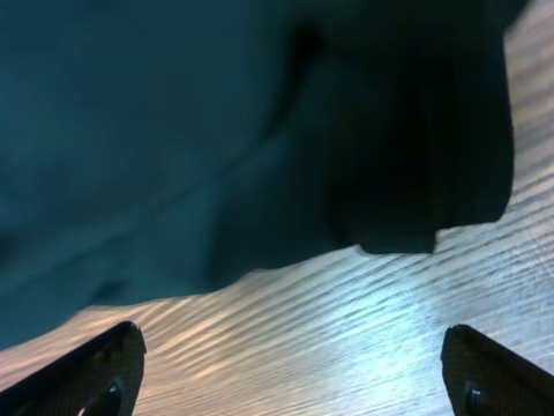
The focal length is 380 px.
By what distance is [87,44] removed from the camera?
0.430 feet

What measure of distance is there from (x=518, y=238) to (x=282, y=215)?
80 millimetres

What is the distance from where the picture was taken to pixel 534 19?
99 mm

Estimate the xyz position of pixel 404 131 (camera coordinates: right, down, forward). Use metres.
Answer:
(0.040, -0.024, 0.115)

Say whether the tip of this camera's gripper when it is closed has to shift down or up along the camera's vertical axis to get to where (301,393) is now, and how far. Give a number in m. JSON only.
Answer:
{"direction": "down", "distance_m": 0.049}

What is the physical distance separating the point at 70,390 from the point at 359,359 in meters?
0.116

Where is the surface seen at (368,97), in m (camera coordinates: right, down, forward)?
(0.028, -0.034, 0.114)

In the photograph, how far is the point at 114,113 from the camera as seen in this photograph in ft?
0.450

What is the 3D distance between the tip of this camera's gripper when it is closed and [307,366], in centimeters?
7.5

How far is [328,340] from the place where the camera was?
15.4 centimetres

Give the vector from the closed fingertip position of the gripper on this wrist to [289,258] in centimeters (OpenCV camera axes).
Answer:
(0.1, -1.6, 4.4)

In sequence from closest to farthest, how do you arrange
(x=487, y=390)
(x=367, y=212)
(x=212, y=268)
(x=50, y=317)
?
(x=487, y=390) → (x=367, y=212) → (x=212, y=268) → (x=50, y=317)

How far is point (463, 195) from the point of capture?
11.8cm

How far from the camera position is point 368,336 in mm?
148

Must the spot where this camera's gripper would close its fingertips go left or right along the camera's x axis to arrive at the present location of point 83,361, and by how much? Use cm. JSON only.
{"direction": "left", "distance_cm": 4.0}

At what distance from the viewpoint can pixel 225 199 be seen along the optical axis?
0.452 feet

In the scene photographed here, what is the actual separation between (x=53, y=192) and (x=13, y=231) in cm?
2.9

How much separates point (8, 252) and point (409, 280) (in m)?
0.167

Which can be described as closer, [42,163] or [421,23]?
[421,23]

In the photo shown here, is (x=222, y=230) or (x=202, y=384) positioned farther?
(x=202, y=384)

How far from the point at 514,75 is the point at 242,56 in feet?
0.265

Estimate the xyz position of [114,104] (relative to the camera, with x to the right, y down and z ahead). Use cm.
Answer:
(-5.8, -3.7, 13.6)

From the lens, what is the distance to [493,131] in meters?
0.110

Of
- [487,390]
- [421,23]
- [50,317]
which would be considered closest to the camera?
[487,390]

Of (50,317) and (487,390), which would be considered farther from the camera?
(50,317)

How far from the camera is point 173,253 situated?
0.153m

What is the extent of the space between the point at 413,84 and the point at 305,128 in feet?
0.116
